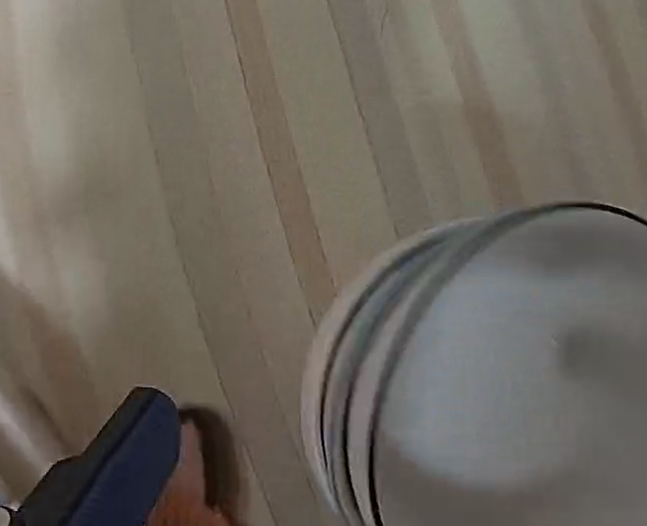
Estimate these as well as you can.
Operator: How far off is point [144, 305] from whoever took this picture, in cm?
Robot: The depth is 20.2 cm.
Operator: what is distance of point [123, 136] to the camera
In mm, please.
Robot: Roughly 202 mm.
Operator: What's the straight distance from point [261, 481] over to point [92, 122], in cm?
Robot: The distance is about 13.8 cm.
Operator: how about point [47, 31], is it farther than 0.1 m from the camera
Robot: yes
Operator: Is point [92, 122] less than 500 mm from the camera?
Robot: yes
